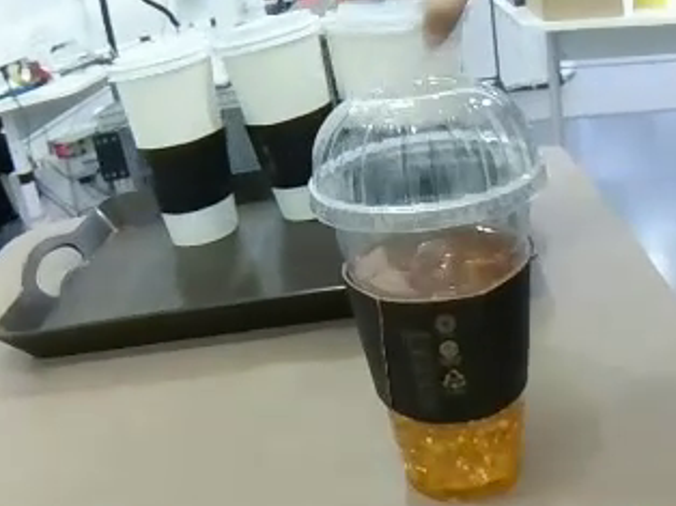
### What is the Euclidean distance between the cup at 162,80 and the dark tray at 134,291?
That's roughly 6.5 in.

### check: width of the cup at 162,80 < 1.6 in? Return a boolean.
false

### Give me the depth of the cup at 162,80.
It's roughly 22.0 in from the lens.

